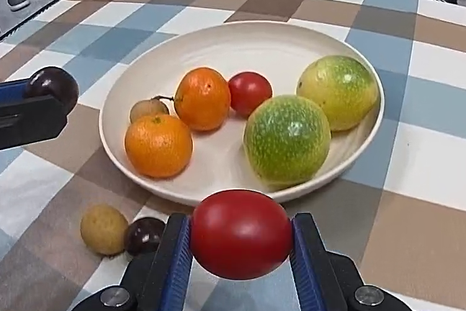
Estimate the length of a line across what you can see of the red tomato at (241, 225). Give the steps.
Real size ≈ 2.9 cm
Edge pixels: (241, 190), (241, 279)
Apparent size = 279 - 190 = 89 px
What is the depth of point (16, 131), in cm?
15.5
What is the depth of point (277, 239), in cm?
11.3
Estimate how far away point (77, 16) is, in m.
0.51
